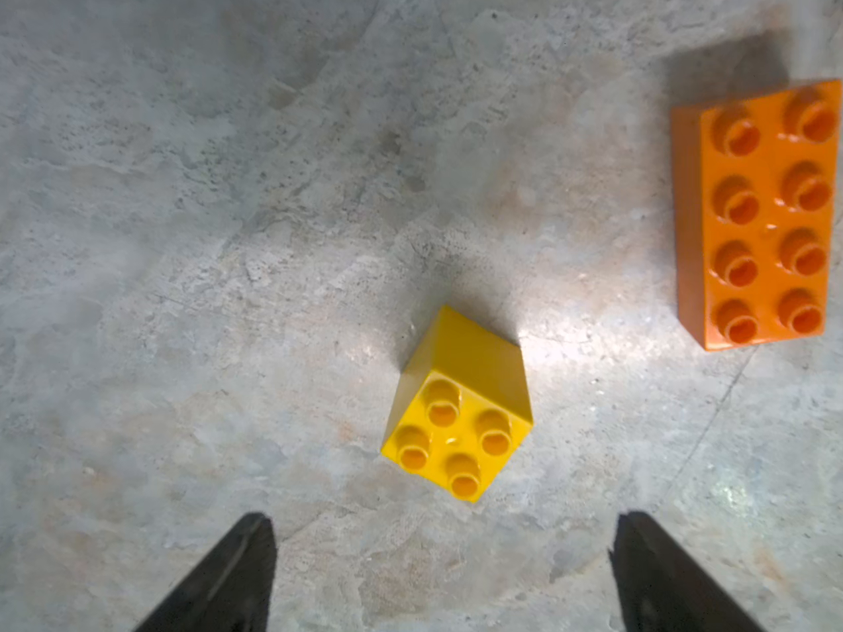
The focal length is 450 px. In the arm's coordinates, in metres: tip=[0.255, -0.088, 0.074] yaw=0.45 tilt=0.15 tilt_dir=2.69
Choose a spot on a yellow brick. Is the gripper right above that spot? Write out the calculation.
Yellow brick: pixel (457, 428)
Where the gripper would land: (453, 437)
Error right in the picture ≈ 0.001 m
Error up in the picture ≈ 0.003 m
Picture right, in the arm's axes = (cos(yaw), sin(yaw)) = (cos(0.45), sin(0.45)) = (0.900, 0.435)
Picture up, in the arm's axes = (-sin(yaw), cos(yaw)) = (-0.435, 0.900)
Move = error right · picture right + error up · picture up = 0.001 · (0.900, 0.435) + 0.003 · (-0.435, 0.900) = (0.000, 0.003) m
Goal = tip + move = (0.255, -0.088) + (0.000, 0.003) = (0.255, -0.085) m
Distance to move = √(0.000² + 0.003²) = 0.003 m
Lined up (within 0.02 m)? 0.003 < 0.02, so yes
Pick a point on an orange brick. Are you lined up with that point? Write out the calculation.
Orange brick: pixel (753, 150)
Where the gripper would land: (453, 437)
Error right in the picture ≈ 0.071 m
Error up in the picture ≈ 0.070 m
Picture right, in the arm's axes = (cos(yaw), sin(yaw)) = (cos(0.45), sin(0.45)) = (0.900, 0.435)
Picture up, in the arm's axes = (-sin(yaw), cos(yaw)) = (-0.435, 0.900)
Move = error right · picture right + error up · picture up = 0.071 · (0.900, 0.435) + 0.070 · (-0.435, 0.900) = (0.033, 0.094) m
Goal = tip + move = (0.255, -0.088) + (0.033, 0.094) = (0.288, 0.006) m
Distance to move = √(0.033² + 0.094²) = 0.100 m
Lined up (within 0.02 m)? 0.100 ≥ 0.02, so no
